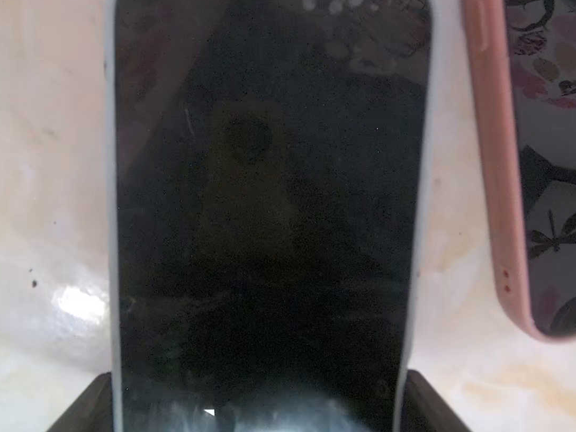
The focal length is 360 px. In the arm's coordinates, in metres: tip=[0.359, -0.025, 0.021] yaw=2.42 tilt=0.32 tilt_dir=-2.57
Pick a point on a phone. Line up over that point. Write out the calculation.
Phone: pixel (227, 394)
Going straight down, the gripper lands at: (251, 395)
Error right in the image ≈ -0.006 m
Error up in the image ≈ 0.007 m
Image right, in the arm's axes = (cos(yaw), sin(yaw)) = (cos(2.42), sin(2.42)) = (-0.751, 0.661)
Image up, in the arm's axes = (-sin(yaw), cos(yaw)) = (-0.661, -0.751)
Move = error right · image right + error up · image up = -0.006 · (-0.751, 0.661) + 0.007 · (-0.661, -0.751) = (0.000, -0.009) m
Target = tip + move = (0.359, -0.025) + (0.000, -0.009) = (0.359, -0.034) m
Distance to move = √(0.000² + (-0.009)²) = 0.009 m
Lined up before moving (within 0.02 m)? 0.009 < 0.02, so yes
